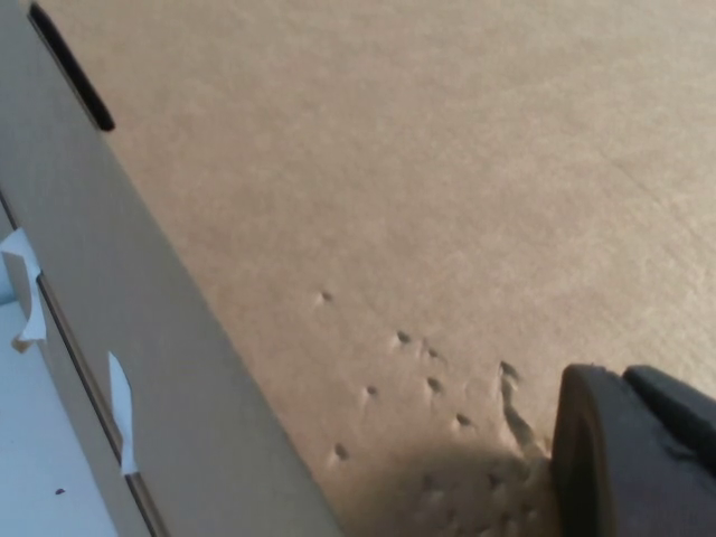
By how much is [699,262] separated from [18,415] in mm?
358

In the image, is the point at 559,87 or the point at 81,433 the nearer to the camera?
the point at 559,87

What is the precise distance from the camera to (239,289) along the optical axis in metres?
0.130

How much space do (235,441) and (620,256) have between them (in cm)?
9.6

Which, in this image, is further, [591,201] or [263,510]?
[591,201]

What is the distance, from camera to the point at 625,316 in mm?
147

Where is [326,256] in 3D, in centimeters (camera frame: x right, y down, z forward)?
(-0.5, -0.4, 13.9)

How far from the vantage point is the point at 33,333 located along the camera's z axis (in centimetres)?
34.8

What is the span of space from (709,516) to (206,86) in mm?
139

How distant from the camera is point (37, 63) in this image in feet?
0.589

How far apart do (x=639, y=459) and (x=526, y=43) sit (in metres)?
0.160

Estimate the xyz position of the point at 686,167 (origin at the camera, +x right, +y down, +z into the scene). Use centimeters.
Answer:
(9.2, -3.0, 18.7)

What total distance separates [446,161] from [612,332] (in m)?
0.056

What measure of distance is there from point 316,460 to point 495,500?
0.030 meters

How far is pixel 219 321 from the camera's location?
0.407 feet

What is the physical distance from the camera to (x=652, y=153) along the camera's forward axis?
0.616ft

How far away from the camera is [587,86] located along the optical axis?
203 millimetres

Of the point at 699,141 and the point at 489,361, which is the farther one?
the point at 699,141

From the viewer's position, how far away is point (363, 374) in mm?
122

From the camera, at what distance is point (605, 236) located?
162 mm

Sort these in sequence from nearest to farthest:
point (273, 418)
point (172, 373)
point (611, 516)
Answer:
point (611, 516), point (273, 418), point (172, 373)

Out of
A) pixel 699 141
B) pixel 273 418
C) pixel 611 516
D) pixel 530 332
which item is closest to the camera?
pixel 611 516

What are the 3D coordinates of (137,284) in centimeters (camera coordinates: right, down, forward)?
(-5.1, 0.2, 16.3)
